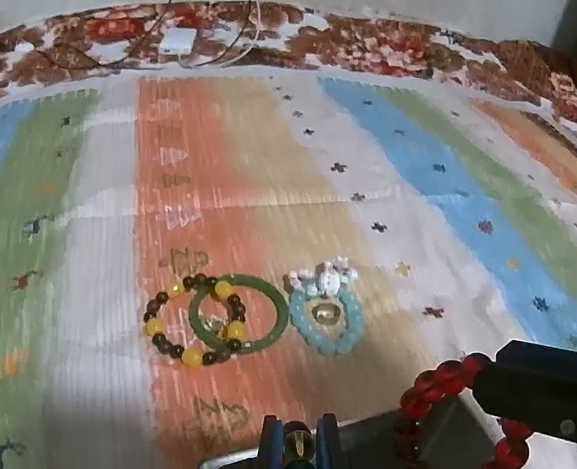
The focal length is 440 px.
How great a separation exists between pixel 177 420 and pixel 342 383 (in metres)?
0.113

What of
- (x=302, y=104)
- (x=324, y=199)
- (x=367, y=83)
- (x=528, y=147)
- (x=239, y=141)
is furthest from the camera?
(x=367, y=83)

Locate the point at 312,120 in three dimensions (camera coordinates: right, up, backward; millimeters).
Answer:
(34, 170, -635)

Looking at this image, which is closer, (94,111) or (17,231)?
(17,231)

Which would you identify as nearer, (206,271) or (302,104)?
(206,271)

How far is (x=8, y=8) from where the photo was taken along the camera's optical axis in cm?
82.8

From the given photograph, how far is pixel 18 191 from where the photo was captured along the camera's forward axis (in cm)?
43.0

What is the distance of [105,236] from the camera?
37.9 centimetres

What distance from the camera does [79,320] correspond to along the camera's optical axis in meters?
0.297

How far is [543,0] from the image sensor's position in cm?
111.1

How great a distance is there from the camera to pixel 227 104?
2.120ft

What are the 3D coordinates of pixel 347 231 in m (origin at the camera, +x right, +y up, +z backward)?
(0.057, 0.003, -0.424)

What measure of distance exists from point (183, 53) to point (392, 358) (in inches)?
29.66

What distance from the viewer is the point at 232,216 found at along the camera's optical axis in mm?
423

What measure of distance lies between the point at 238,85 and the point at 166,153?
26.4cm

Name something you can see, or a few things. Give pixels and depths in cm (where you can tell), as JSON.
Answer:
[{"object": "red bead bracelet", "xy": [462, 431]}, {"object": "green bangle", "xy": [282, 312]}, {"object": "striped cloth", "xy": [3, 279], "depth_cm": 32.2}, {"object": "pale blue bead bracelet", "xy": [327, 317]}, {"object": "yellow-and-brown bead bracelet", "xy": [193, 320]}]

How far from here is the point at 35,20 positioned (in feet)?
2.836

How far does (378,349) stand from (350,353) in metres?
0.022
